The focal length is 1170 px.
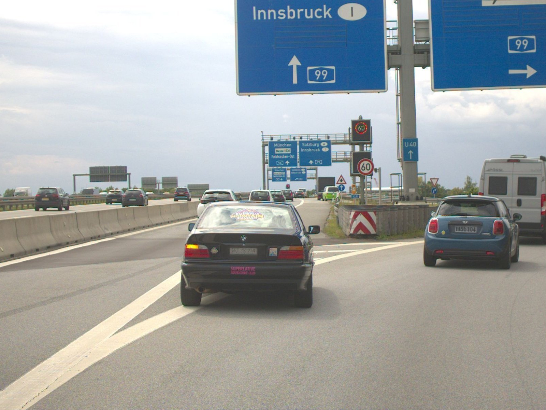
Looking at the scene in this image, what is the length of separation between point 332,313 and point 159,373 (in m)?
5.27

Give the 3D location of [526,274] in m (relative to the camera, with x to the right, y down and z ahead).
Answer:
(4.71, 1.28, 21.75)

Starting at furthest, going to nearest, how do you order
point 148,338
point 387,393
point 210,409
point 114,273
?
point 114,273 > point 148,338 > point 387,393 > point 210,409

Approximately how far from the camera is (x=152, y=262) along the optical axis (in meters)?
23.5

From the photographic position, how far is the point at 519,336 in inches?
484

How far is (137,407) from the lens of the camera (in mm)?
8213

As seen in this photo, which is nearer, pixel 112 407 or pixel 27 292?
pixel 112 407

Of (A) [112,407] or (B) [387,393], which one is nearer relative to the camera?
(A) [112,407]

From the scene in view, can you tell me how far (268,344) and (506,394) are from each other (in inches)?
125

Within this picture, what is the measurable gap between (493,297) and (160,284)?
17.1 feet

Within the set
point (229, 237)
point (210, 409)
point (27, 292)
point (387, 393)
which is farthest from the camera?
point (27, 292)

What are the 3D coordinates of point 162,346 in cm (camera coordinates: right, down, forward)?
(-107, 135, 1127)

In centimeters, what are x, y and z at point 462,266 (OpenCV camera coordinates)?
(384, 124, 2368)

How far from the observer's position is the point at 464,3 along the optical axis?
44.4 metres

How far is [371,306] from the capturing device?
15.4 metres

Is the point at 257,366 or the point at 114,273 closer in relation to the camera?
the point at 257,366

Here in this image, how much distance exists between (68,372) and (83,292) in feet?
24.1

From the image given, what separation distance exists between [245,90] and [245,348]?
33535 mm

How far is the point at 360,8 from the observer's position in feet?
146

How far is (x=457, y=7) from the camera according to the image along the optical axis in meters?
44.5

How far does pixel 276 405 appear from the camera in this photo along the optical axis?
8255 mm

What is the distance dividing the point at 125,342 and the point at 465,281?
31.6 ft

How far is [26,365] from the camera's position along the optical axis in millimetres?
10114
